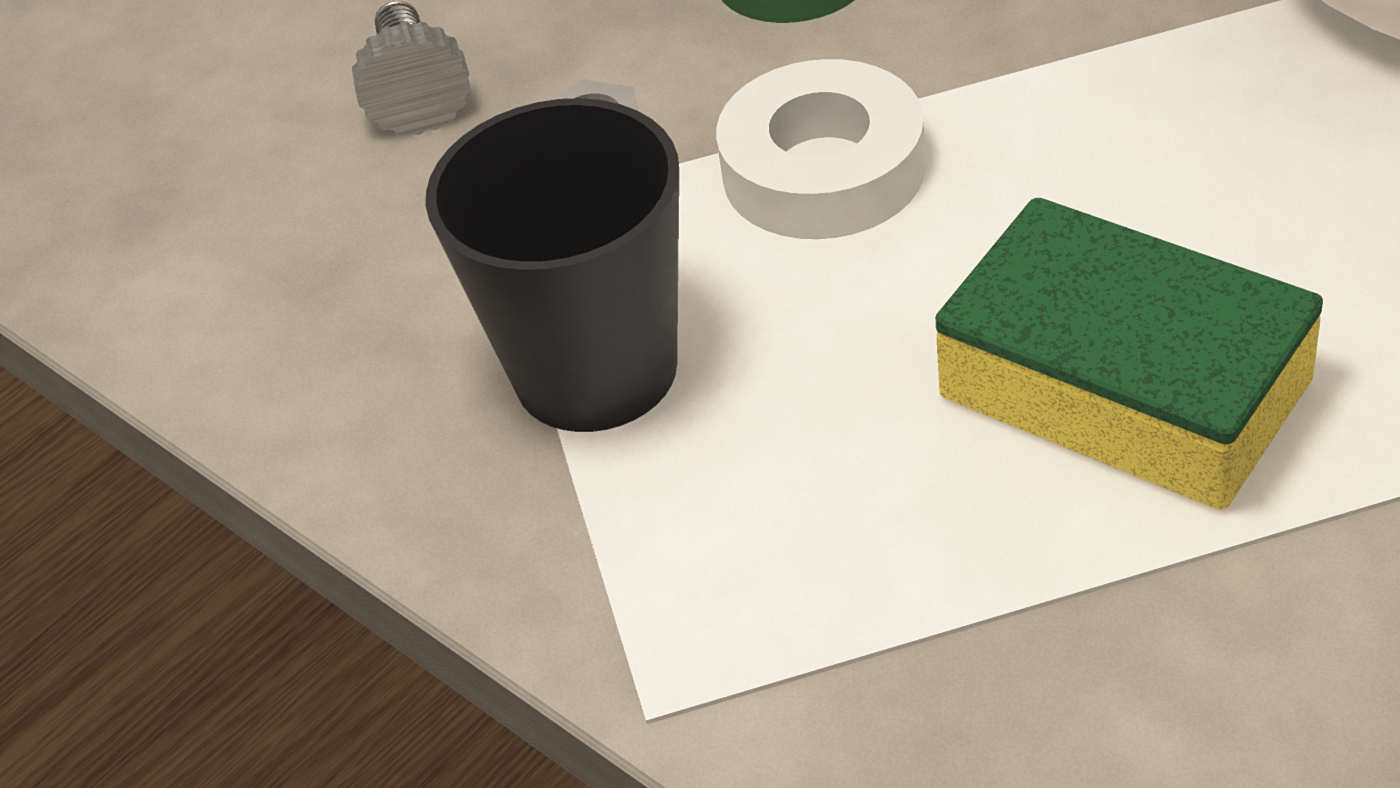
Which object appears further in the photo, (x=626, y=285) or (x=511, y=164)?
(x=511, y=164)

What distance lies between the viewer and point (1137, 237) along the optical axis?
1.919 ft

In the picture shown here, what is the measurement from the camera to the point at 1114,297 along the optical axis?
1.870ft

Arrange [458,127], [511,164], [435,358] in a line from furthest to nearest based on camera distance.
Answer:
[458,127], [435,358], [511,164]

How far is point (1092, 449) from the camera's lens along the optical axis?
57.0 cm

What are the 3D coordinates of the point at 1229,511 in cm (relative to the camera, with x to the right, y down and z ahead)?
(14.1, 3.1, 55.7)

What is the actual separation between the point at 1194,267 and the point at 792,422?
0.12 meters

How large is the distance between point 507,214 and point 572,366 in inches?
2.15

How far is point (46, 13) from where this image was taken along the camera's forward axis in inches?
31.09

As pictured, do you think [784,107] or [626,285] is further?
[784,107]

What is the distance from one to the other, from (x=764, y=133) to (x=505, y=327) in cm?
13.0

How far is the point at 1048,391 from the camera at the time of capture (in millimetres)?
564

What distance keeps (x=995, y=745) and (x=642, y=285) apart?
15.4 centimetres

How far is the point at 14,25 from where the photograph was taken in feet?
2.58

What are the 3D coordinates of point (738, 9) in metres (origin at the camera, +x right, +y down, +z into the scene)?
(0.014, -0.135, 0.735)

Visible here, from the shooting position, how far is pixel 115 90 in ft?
2.46

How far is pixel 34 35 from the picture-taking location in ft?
2.56
